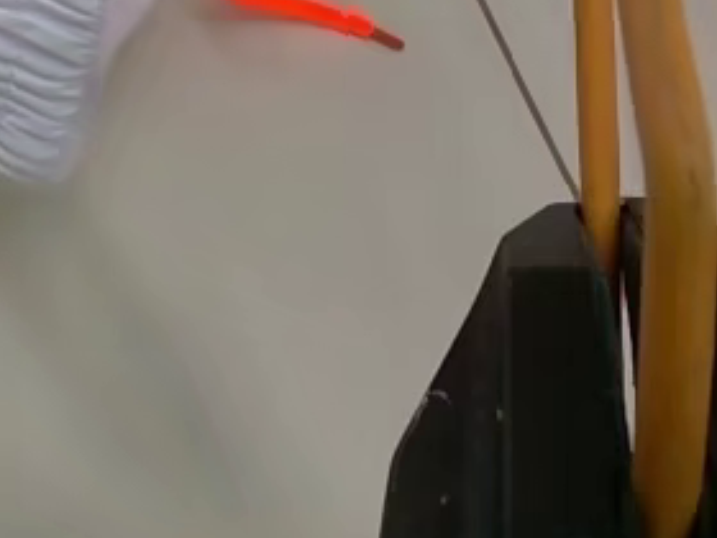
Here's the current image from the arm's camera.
Relative to the camera, the point at column 3, row 298 sits at a depth of 0.17 meters.
From the lens, the point at column 270, row 101 is about 0.21 meters away.
The point at column 116, row 388 and the point at column 546, row 326 differ in depth, and the closer of them is the point at column 546, row 326.
